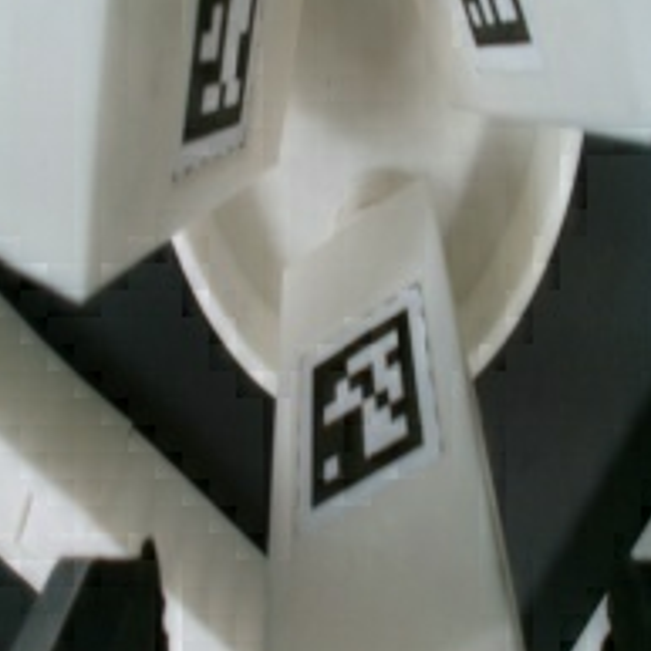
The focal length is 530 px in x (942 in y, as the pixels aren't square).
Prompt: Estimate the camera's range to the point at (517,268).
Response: Roughly 0.135m.

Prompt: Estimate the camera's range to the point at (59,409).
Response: Roughly 0.159m.

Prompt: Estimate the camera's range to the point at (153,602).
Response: Roughly 0.080m.

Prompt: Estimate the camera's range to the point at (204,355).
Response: Roughly 0.169m.

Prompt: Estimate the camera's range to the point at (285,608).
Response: Roughly 0.082m.

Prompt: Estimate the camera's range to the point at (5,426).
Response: Roughly 0.146m.

